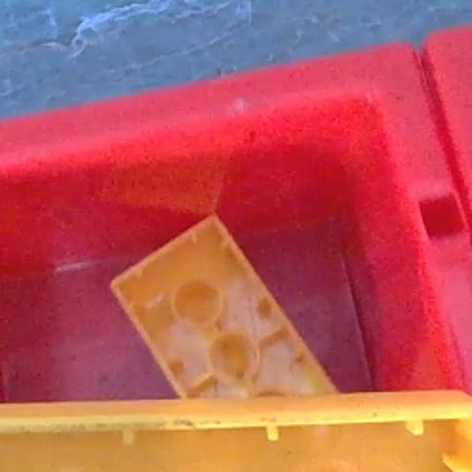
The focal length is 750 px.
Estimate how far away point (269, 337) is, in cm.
18.2
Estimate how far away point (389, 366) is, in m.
0.18
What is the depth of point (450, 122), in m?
0.13
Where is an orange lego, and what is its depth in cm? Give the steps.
Location: (202, 311)
Endpoints: (165, 376), (274, 301)
Size in pixels = √((274 - 165)² + (376 - 301)²) = 132 px
Actual size ≈ 3.2 cm
Depth = focal length × actual size / size in pixels = 750 × 3.2 / 132 = 18.2 cm
